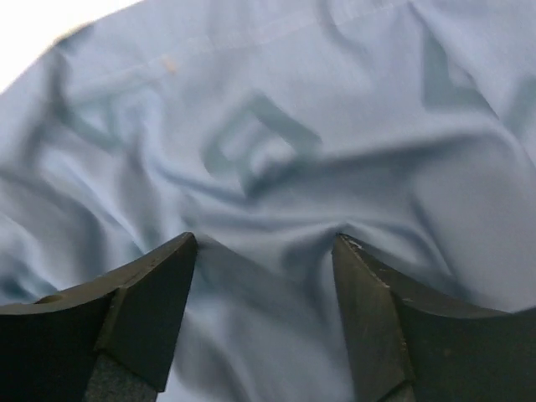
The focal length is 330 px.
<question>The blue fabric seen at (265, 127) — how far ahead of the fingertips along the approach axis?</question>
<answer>2 in.</answer>
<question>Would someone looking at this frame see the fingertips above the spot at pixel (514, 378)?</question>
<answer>Yes.</answer>
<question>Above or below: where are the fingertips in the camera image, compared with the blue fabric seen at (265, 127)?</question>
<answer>Below.</answer>
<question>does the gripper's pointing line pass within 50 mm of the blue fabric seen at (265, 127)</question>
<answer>Yes</answer>
